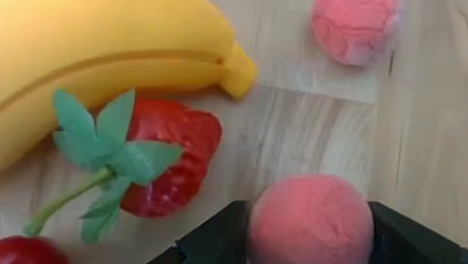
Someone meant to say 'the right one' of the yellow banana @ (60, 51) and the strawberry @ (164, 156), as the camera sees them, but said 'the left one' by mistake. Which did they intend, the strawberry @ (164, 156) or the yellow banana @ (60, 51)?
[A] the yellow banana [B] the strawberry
[B]
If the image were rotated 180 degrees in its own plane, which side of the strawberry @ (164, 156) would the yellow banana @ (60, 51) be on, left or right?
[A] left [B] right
[B]
